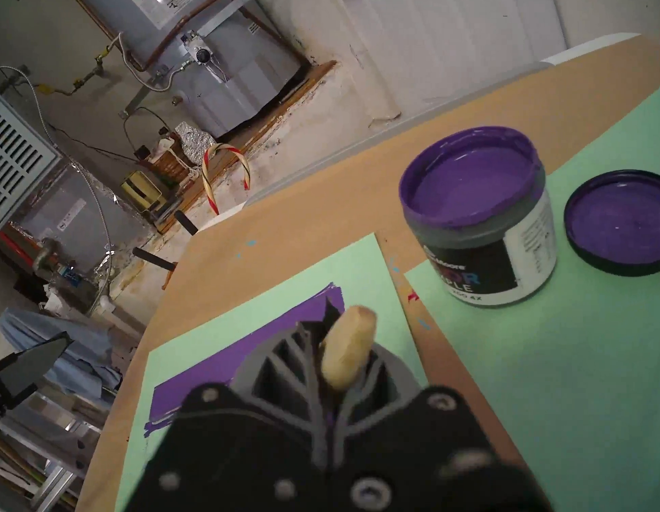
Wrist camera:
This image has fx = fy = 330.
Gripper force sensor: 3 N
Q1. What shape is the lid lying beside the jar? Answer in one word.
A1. Round

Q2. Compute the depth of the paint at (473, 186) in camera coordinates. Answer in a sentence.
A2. The picture puts the paint at (473, 186) at a depth of 17 cm.

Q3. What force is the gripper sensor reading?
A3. 3 N

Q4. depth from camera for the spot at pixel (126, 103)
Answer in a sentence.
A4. The camera's distance to the spot at pixel (126, 103) comes out to 164 cm.

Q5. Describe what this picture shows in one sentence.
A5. A gripper holds a pale object over a table with green paper, a streak of purple paint, and an open jar of purple paint with its lid beside it.

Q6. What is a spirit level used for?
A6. It is used to check whether a surface is perfectly horizontal or vertical.

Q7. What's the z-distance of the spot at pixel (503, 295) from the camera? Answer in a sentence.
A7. The distance from the camera to the spot at pixel (503, 295) is 17 cm.

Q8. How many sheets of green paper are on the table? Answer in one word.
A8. Two

